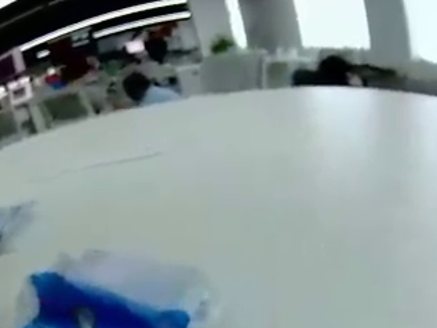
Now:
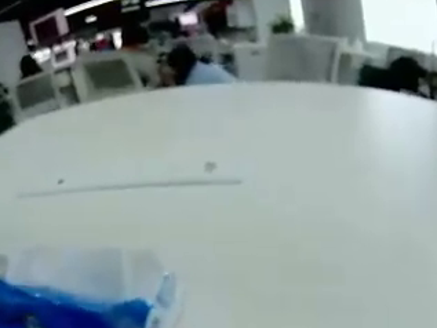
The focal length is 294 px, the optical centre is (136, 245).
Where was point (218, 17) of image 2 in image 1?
[158, 43]
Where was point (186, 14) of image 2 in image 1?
[133, 42]
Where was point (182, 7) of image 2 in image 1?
[128, 35]
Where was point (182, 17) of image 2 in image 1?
[129, 45]
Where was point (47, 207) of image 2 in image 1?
[43, 186]
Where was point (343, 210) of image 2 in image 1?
[221, 154]
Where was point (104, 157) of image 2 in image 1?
[75, 157]
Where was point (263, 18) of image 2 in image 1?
[205, 38]
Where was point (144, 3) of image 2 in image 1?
[92, 35]
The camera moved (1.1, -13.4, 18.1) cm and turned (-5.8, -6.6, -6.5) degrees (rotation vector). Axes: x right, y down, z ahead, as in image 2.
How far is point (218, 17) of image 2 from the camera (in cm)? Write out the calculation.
Same point in image 1: (158, 43)
Lens distortion: too large to triangulate
Estimated depth ≈ 372.0 cm
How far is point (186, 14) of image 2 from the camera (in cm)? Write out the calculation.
Same point in image 1: (133, 42)
Lens distortion: too large to triangulate
Estimated depth ≈ 379.9 cm
